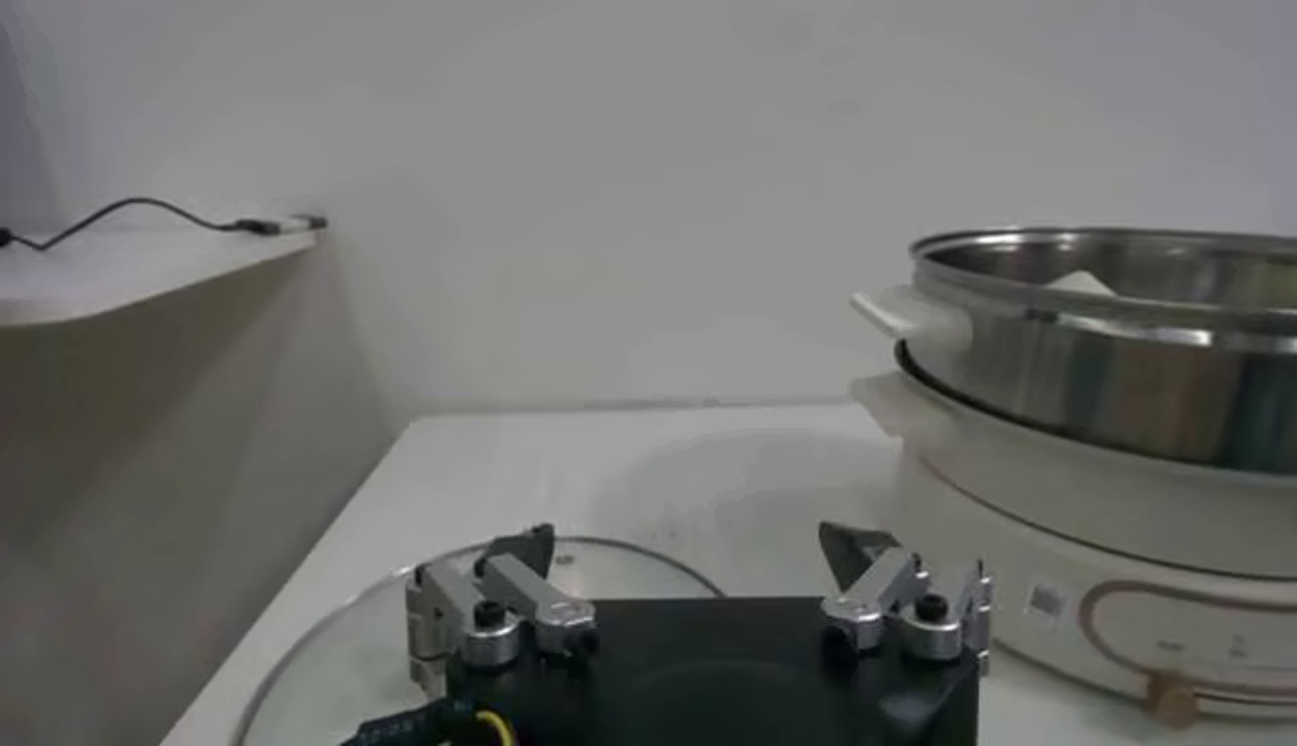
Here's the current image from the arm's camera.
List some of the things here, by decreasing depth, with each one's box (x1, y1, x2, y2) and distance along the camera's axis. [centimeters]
black USB cable: [0, 197, 328, 251]; 62.8 cm
white shelf: [0, 229, 316, 326]; 46.0 cm
clear glass lid: [235, 537, 721, 746]; 39.4 cm
white electric cooker: [853, 371, 1297, 726]; 31.8 cm
stainless steel steamer pot: [853, 227, 1297, 474]; 28.6 cm

